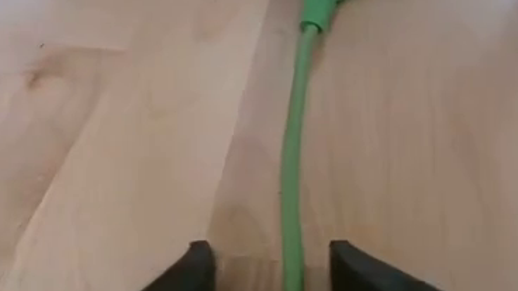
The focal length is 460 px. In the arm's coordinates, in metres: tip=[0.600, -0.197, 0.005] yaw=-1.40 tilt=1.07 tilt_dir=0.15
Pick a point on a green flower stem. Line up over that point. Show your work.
Green flower stem: at (294, 173)
Where the gripper would land: (268, 269)
Error right in the picture ≈ 0.008 m
Error up in the picture ≈ 0.025 m
Picture right, in the arm's axes = (cos(yaw), sin(yaw)) = (cos(-1.40), sin(-1.40)) = (0.170, -0.985)
Picture up, in the arm's axes = (-sin(yaw), cos(yaw)) = (0.985, 0.170)
Move = error right * picture right + error up * picture up = 0.008 * (0.170, -0.985) + 0.025 * (0.985, 0.170) = (0.026, -0.004) m
New position = tip + move = (0.600, -0.197) + (0.026, -0.004) = (0.626, -0.201) m
Length of the move = sqrt(0.026^2 + (-0.004)^2) = 0.026 m
Lined up before the move (within 0.02 m)? 0.026 >= 0.02, so no
